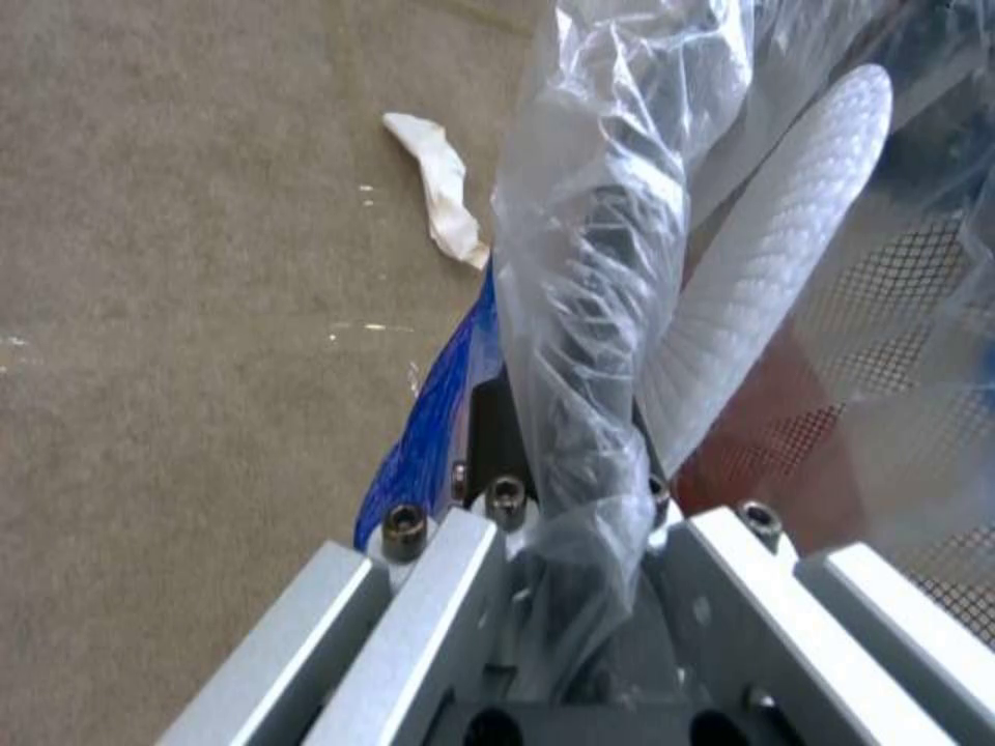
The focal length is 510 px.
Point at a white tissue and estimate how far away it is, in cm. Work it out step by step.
Position in the image: (441, 187)
Edges: (411, 115), (476, 270)
Apparent span = √((476 − 411)² + (270 − 115)²) = 168 px
Physical span ≈ 21.8 cm
Distance = focal length × physical span ÷ apparent span = 510 × 21.8 ÷ 168 = 66.2 cm
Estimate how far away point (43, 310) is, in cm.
44.4
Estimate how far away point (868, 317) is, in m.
0.19
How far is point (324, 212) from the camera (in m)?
0.62
